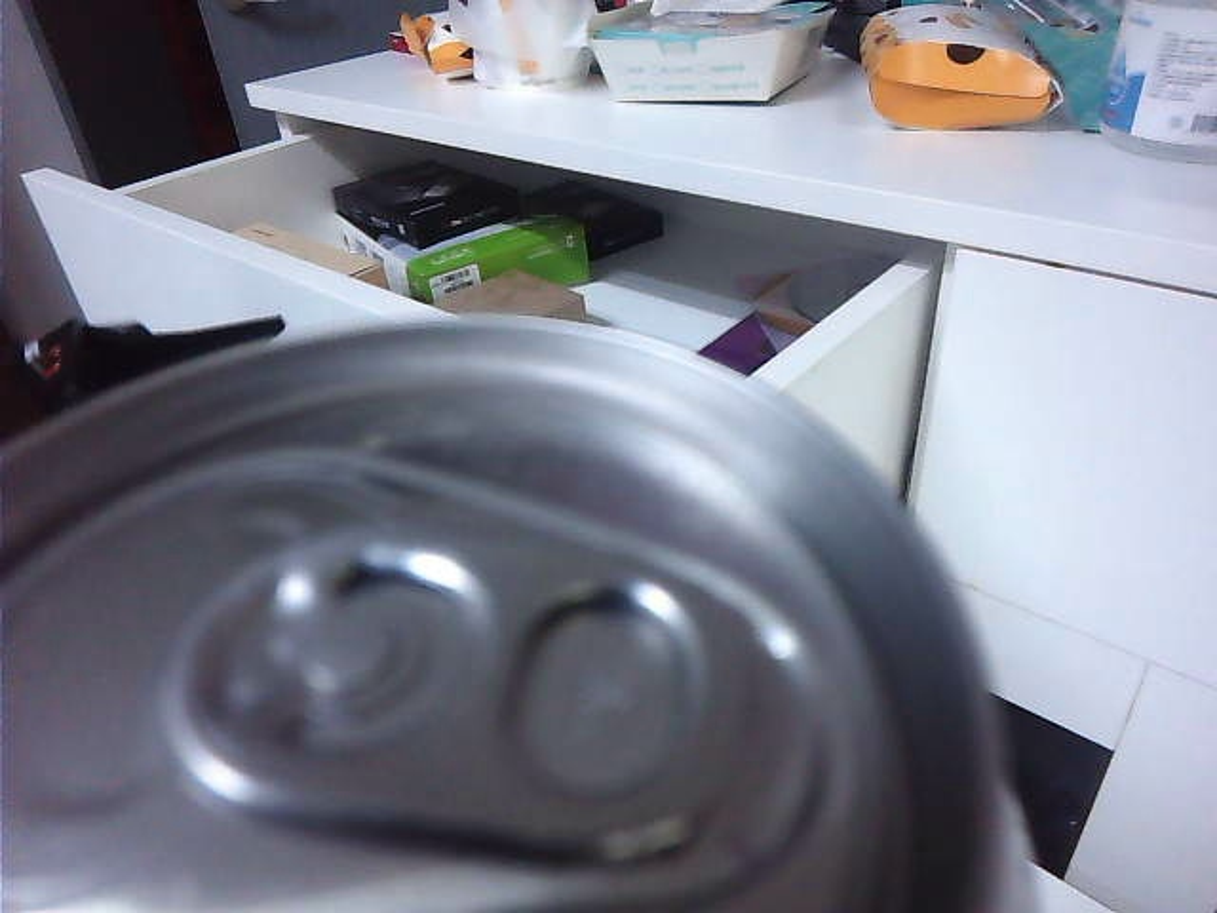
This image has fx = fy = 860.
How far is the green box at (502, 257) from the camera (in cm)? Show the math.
True size ≈ 12.9 cm
Edge pixels: (408, 269), (583, 247)
Apparent size = sqrt((583 - 408)^2 + (269 - 247)^2) = 176 px
Depth = focal length * true size / apparent size = 860 * 12.9 / 176 = 63.0 cm
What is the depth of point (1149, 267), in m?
0.349
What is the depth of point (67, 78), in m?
1.603
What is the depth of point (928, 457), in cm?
46.1
